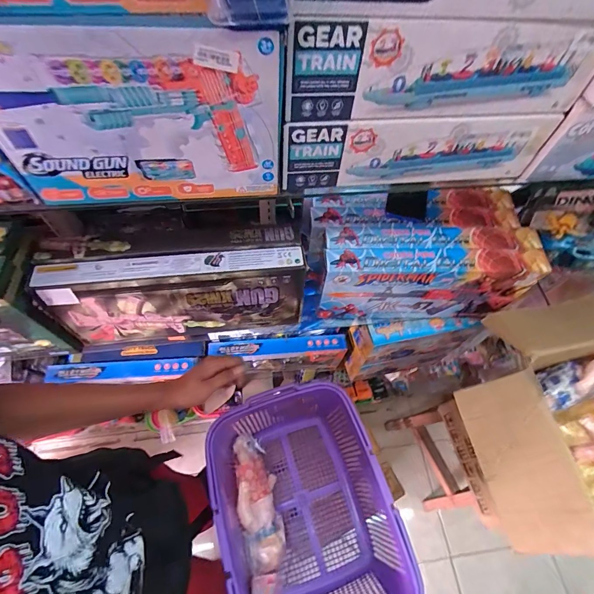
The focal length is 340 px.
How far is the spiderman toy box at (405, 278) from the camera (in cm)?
69.9
